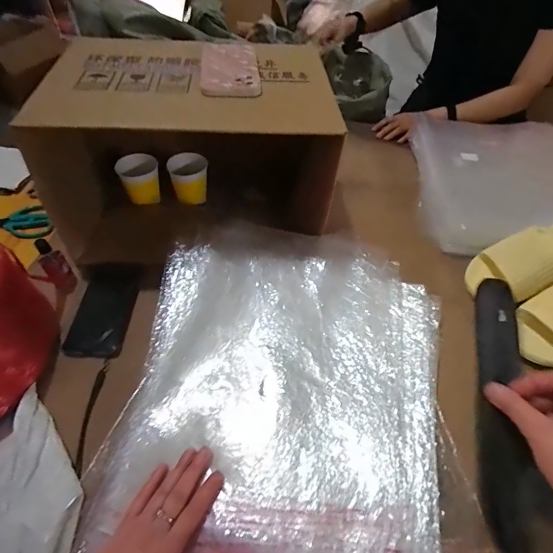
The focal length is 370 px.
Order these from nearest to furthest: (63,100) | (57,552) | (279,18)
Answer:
(57,552)
(63,100)
(279,18)

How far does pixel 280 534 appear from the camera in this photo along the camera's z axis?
14.59 inches

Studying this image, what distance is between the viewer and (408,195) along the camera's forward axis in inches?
30.55

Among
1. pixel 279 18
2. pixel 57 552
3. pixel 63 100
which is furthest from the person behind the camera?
pixel 279 18

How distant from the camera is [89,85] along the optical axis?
507mm

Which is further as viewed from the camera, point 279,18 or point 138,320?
point 279,18

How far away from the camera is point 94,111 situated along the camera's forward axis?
0.54 meters

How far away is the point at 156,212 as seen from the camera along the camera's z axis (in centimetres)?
70.1

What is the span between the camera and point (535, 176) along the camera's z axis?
73.3 centimetres

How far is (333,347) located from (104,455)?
30.1cm

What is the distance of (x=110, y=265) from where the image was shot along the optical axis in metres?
0.57

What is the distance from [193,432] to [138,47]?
0.59 metres

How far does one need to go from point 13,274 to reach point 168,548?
354 mm

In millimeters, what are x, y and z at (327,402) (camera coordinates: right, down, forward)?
(61, 152, 448)

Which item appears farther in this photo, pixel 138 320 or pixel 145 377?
pixel 138 320

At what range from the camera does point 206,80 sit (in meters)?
0.50

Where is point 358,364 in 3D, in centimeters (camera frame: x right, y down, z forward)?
(10.6, 11.5, 48.2)

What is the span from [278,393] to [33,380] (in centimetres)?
31.2

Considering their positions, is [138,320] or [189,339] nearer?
[189,339]

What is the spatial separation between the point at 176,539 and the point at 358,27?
1.27 meters

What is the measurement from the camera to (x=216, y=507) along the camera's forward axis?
385mm

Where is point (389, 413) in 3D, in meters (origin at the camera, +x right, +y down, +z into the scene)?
(0.135, 0.164, 0.443)

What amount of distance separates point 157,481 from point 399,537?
25.4 cm
